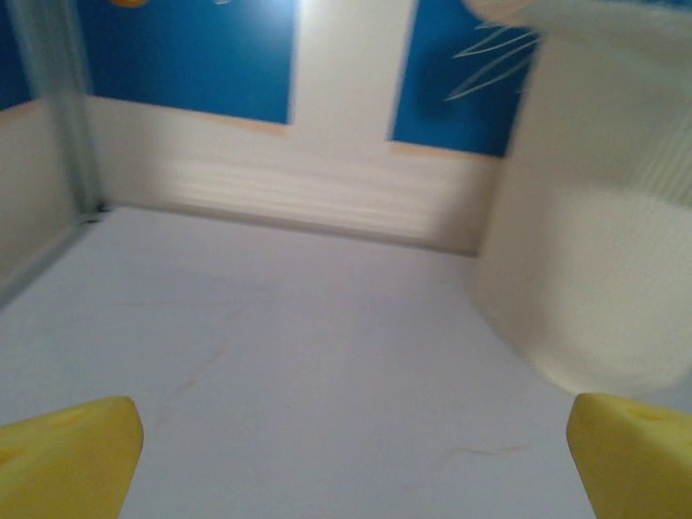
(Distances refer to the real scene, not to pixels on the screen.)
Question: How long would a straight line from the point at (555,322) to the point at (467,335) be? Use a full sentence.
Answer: The distance of the point at (555,322) from the point at (467,335) is about 3.6 inches.

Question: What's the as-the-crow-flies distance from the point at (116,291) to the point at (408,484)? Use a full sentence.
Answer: Going straight from the point at (116,291) to the point at (408,484) covers 13.0 inches.

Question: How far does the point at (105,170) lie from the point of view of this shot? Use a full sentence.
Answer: As far as I can tell, the point at (105,170) is 22.6 inches from the camera.

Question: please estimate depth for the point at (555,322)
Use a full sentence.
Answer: Looking through the camera, the point at (555,322) is about 14.9 inches away.

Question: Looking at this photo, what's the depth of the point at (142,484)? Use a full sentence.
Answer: From where the picture was taken, the point at (142,484) is about 10.9 inches away.

